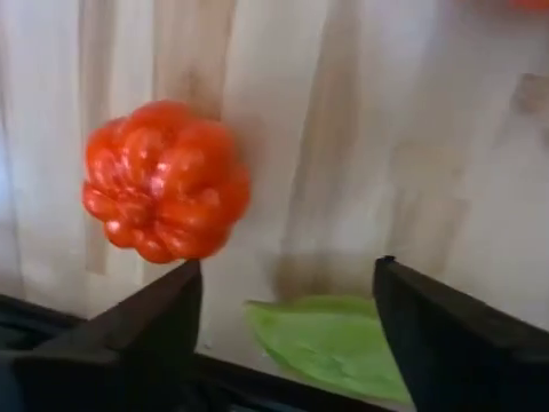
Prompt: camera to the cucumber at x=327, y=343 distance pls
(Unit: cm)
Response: 19.1 centimetres.

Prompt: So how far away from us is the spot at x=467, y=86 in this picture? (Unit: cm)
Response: 17.4 centimetres.

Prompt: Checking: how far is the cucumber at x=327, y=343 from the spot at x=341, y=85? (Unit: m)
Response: 0.130 metres.

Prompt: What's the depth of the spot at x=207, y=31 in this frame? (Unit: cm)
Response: 18.5 centimetres.

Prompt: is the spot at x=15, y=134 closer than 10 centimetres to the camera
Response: No.

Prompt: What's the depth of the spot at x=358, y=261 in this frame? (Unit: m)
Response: 0.215 metres.

